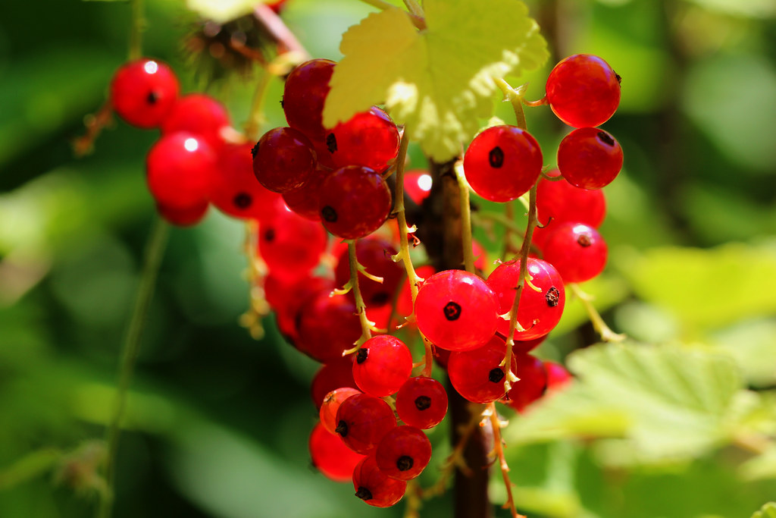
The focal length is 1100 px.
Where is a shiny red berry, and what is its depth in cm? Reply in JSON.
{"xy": [502, 163], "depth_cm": 11.9}
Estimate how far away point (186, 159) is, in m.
0.167
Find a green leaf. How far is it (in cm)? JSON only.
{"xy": [639, 401], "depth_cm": 19.0}
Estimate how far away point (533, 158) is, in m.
0.121
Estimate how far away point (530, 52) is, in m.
0.118
